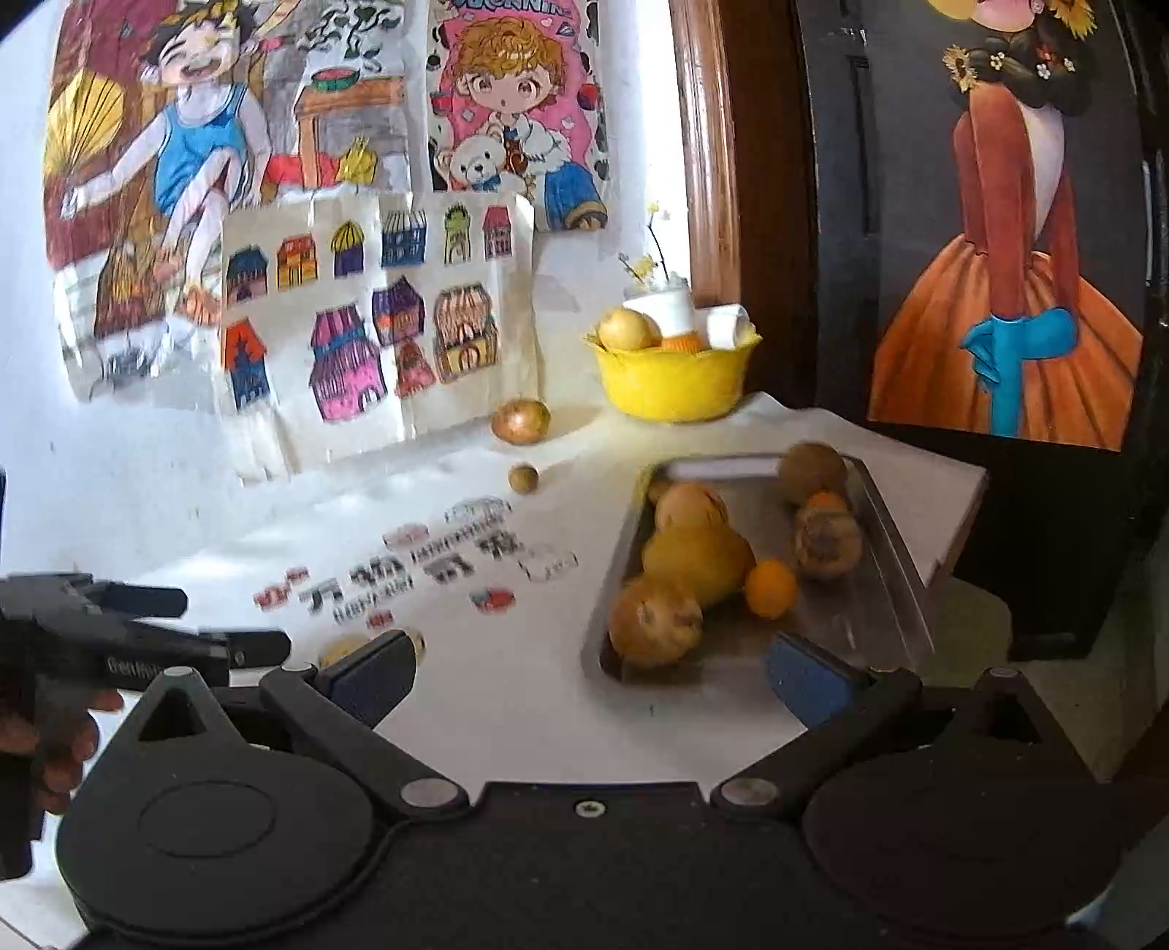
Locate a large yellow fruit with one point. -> (698,559)
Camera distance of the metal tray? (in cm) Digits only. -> 31.9
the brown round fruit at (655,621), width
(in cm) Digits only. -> 5.0
